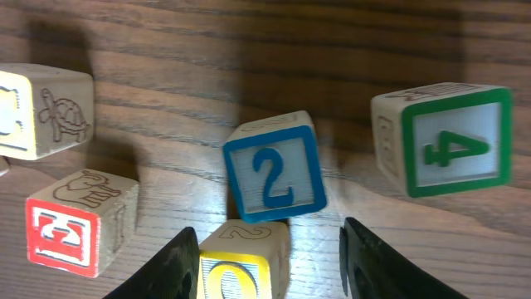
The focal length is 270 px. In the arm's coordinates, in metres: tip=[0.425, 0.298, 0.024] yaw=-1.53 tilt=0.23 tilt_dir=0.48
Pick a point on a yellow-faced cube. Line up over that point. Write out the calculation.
Yellow-faced cube: pixel (244, 262)
Going straight down, the gripper lands at: (263, 244)
Gap right in the picture ≈ -0.006 m
Gap up in the picture ≈ -0.006 m
Picture right, in the arm's axes = (cos(yaw), sin(yaw)) = (cos(-1.53), sin(-1.53)) = (0.041, -0.999)
Picture up, in the arm's axes = (-sin(yaw), cos(yaw)) = (0.999, 0.041)
Move = gap right × picture right + gap up × picture up = -0.006 × (0.041, -0.999) + (-0.006) × (0.999, 0.041) = (-0.006, 0.006) m
New position = tip + move = (0.425, 0.298) + (-0.006, 0.006) = (0.419, 0.304) m
Length of the move = √((-0.006)² + 0.006²) = 0.008 m
Already lined up (within 0.02 m)? 0.008 < 0.02, so yes
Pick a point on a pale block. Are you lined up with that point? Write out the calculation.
Pale block: pixel (46, 92)
Going straight down, the gripper lands at: (263, 244)
Gap right in the picture ≈ -0.077 m
Gap up in the picture ≈ 0.053 m
Picture right, in the arm's axes = (cos(yaw), sin(yaw)) = (cos(-1.53), sin(-1.53)) = (0.041, -0.999)
Picture up, in the arm's axes = (-sin(yaw), cos(yaw)) = (0.999, 0.041)
Move = gap right × picture right + gap up × picture up = -0.077 × (0.041, -0.999) + 0.053 × (0.999, 0.041) = (0.050, 0.079) m
New position = tip + move = (0.425, 0.298) + (0.050, 0.079) = (0.475, 0.377) m
Length of the move = √(0.050² + 0.079²) = 0.093 m
Lined up (within 0.02 m)? 0.093 ≥ 0.02, so no
